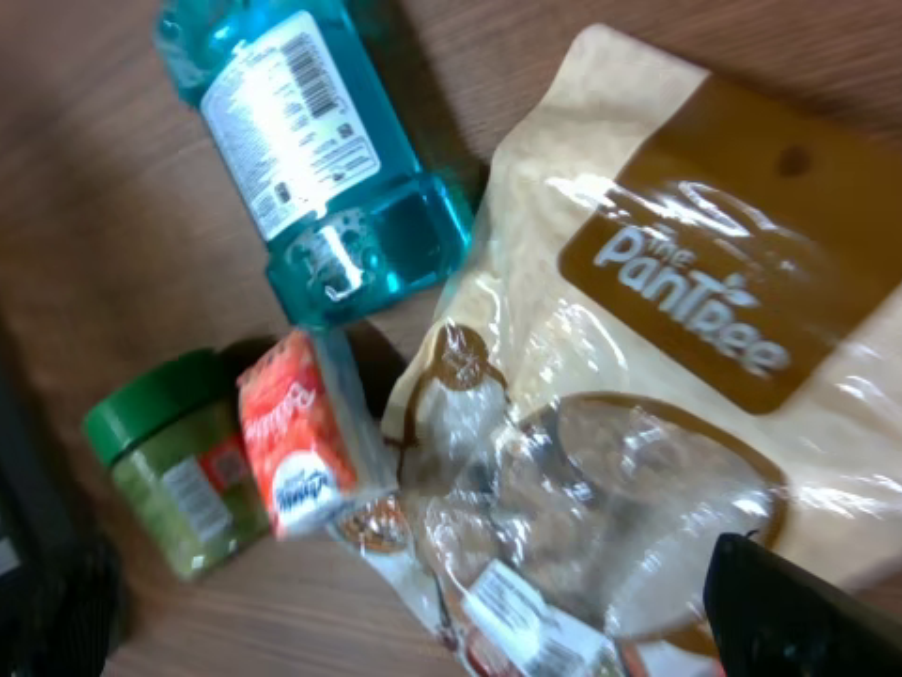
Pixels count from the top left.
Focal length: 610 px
(1) Is the separation between the red-and-white packet and the tool tip below 0.057 meters?
Solution: no
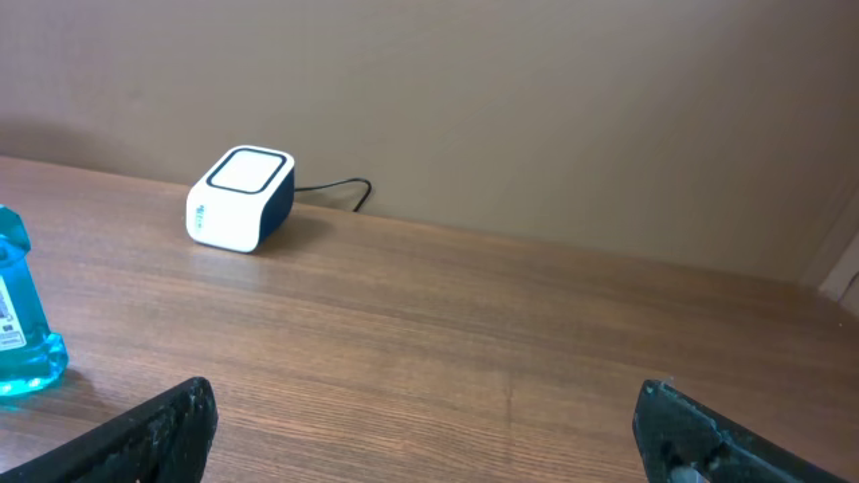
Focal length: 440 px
(2) Is the separation between the bottle and the tool tip below 0.7 meters?
Solution: yes
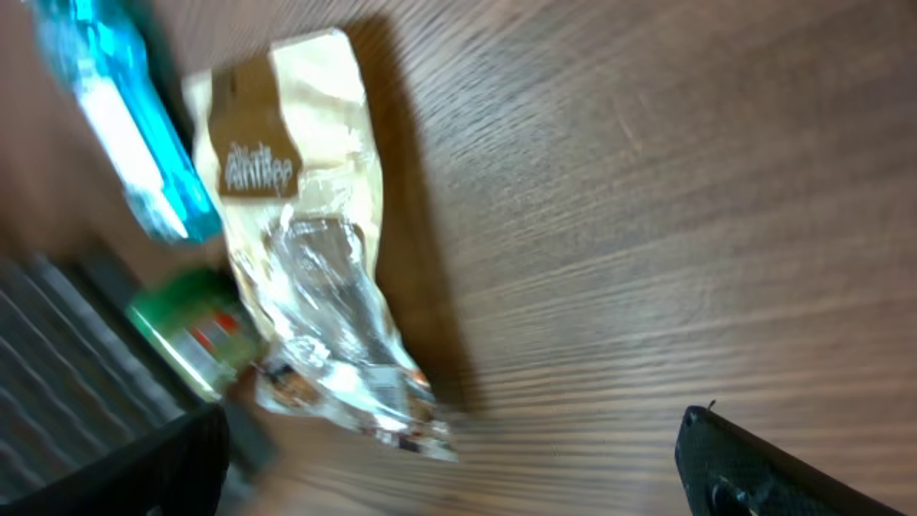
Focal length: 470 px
(3) Is the separation between the bottle seen at <90, 42> and the tool tip below 0.42 meters?
Solution: yes
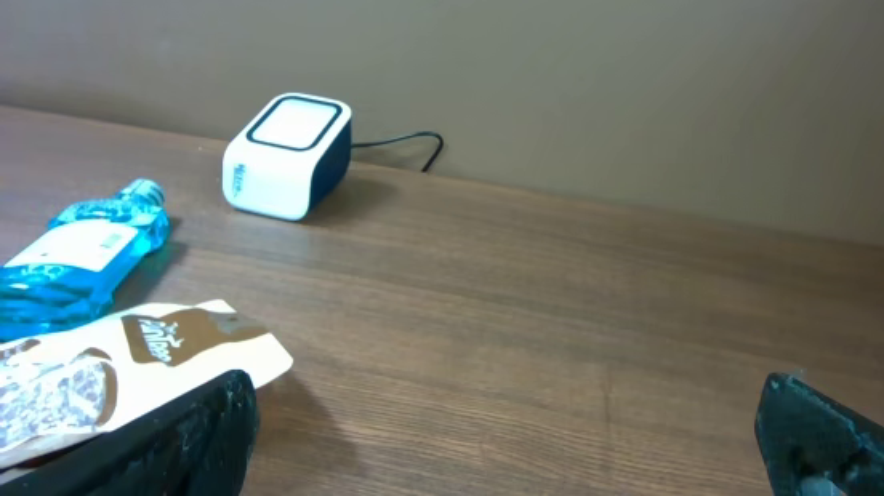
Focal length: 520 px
(4) Is the separation between the bottle and the tool tip below 0.67 meters?
Solution: yes
